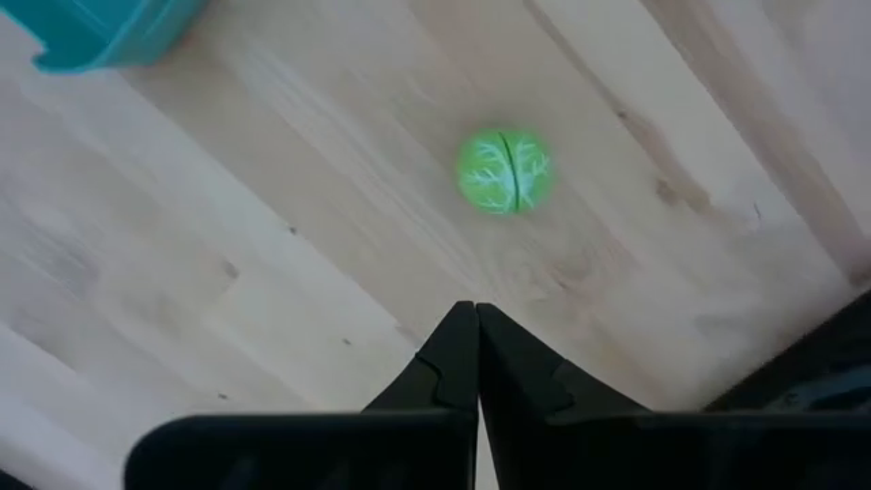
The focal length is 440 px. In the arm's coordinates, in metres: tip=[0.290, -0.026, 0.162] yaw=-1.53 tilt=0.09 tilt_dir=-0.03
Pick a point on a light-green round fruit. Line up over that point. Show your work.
Light-green round fruit: at (506, 172)
Where the gripper would land: (454, 211)
Gap right in the picture ≈ 0.025 m
Gap up in the picture ≈ 0.027 m
Picture right, in the arm's axes = (cos(yaw), sin(yaw)) = (cos(-1.53), sin(-1.53)) = (0.041, -0.999)
Picture up, in the arm's axes = (-sin(yaw), cos(yaw)) = (0.999, 0.041)
Move = gap right * picture right + gap up * picture up = 0.025 * (0.041, -0.999) + 0.027 * (0.999, 0.041) = (0.028, -0.024) m
Target = tip + move = (0.290, -0.026) + (0.028, -0.024) = (0.318, -0.050) m
Length of the move = sqrt(0.028^2 + (-0.024)^2) = 0.037 m
Lined up before the move (within 0.02 m)? 0.037 >= 0.02, so no
